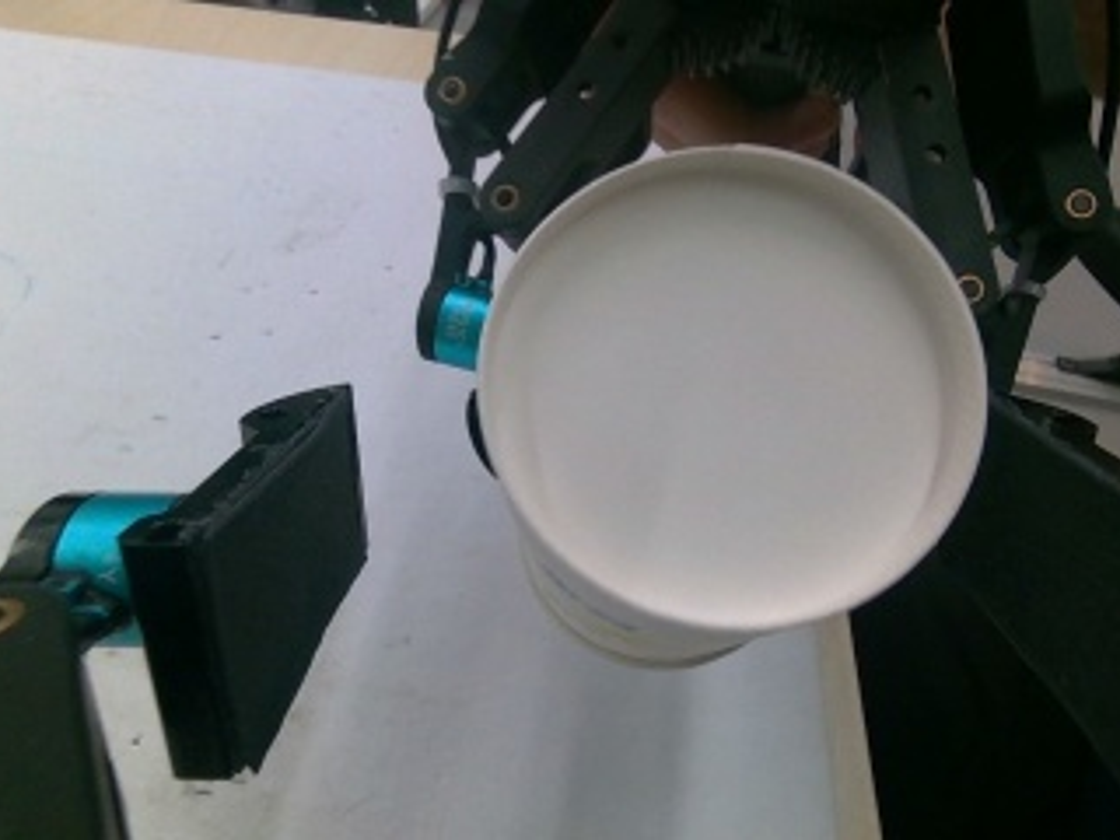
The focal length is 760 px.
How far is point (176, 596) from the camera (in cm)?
6.7
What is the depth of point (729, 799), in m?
0.198
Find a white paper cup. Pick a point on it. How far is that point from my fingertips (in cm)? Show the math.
Where the fingertips would meet: pixel (649, 469), depth ≈ 11.4 cm
White paper cup: pixel (729, 390), depth ≈ 7.8 cm
Ahead = object depth - fingertip depth = 7.8 - 11.4 = -3.6 cm
Right of the fingertips ≈ 0.5 cm
Down from the fingertips ≈ -1.0 cm
Straight-line distance = √(ahead² + right² + down²) = √((-3.6)² + 0.5² + (-1.0)²) = 3.8 cm
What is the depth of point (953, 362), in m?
0.076
